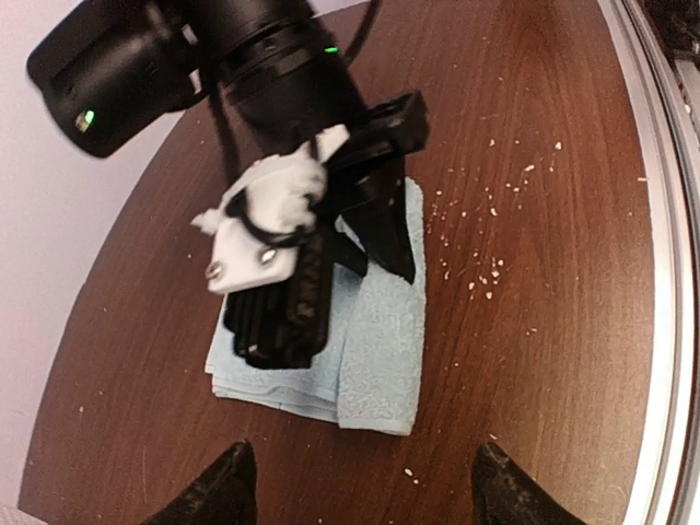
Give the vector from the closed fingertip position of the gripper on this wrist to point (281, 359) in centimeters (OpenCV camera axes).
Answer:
(-2.5, -2.6, 1.9)

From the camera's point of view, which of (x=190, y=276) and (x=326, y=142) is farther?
(x=190, y=276)

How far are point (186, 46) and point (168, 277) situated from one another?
296 mm

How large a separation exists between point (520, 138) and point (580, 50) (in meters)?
0.148

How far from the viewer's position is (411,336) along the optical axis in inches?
7.54

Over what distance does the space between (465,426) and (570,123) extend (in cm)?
23.9

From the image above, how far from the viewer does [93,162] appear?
1.575 feet

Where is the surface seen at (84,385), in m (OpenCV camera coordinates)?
(-0.353, 0.144, 0.369)

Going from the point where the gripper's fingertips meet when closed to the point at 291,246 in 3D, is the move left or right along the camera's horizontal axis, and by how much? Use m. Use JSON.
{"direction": "left", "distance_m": 0.022}

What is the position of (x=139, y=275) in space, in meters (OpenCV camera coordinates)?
(-0.276, 0.002, 0.406)

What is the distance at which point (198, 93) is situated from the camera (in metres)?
0.148

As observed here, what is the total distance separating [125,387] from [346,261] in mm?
304

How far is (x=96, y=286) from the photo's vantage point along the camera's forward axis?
18.11 inches

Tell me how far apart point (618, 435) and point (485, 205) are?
17.2 centimetres

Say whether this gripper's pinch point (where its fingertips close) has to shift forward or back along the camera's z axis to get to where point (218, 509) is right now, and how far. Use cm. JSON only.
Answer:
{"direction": "back", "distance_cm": 2.7}

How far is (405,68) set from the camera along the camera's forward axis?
0.365 meters

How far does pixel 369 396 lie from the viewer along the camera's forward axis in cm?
17.2

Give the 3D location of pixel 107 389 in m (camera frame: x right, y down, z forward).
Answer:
(-0.288, 0.133, 0.340)

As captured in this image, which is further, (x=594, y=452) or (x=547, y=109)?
(x=547, y=109)

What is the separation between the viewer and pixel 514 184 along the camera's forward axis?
0.794ft

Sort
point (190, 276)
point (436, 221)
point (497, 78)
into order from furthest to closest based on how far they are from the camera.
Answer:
point (190, 276) > point (497, 78) > point (436, 221)

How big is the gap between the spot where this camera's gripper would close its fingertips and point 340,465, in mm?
130

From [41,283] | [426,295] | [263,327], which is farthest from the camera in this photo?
[41,283]

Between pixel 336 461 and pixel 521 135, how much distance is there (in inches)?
10.70

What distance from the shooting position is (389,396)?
0.172 meters

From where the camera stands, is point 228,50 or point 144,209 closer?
point 228,50

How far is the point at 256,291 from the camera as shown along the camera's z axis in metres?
0.115
